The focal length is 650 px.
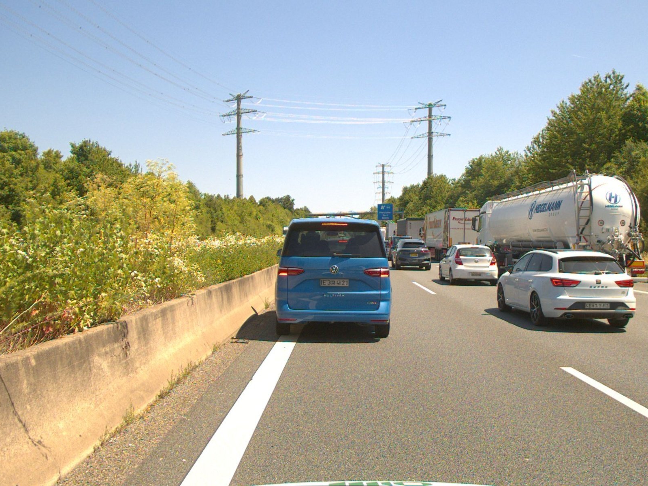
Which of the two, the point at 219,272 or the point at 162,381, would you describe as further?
the point at 219,272

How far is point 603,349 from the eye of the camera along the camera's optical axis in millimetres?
9582

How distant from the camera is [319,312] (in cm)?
997

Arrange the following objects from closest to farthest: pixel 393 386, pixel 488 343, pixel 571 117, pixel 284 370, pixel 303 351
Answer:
pixel 393 386 < pixel 284 370 < pixel 303 351 < pixel 488 343 < pixel 571 117

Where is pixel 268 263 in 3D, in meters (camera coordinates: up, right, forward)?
(-0.51, -1.48, 17.53)

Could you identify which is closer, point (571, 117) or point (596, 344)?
point (596, 344)

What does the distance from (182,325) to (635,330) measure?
27.0 ft

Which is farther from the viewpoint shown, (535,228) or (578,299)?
(535,228)

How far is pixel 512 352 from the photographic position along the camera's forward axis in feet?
29.8

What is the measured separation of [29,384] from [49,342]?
75cm

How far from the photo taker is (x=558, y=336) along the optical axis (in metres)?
11.0

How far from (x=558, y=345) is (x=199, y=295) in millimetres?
5423

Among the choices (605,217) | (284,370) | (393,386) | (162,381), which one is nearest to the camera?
(162,381)

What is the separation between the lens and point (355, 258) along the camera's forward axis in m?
10.1

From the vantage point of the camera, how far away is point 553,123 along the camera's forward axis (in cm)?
6230

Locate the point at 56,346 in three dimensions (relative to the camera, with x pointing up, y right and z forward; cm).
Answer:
(-68, -183, 455)

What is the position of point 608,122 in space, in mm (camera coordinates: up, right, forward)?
(9492, 23458, 53034)

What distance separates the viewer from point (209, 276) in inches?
387

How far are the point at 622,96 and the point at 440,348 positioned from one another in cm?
5690

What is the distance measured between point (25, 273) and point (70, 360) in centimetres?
78

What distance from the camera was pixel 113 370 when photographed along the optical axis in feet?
18.2

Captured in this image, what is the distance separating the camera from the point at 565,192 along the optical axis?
73.7ft

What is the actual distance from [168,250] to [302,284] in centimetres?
207
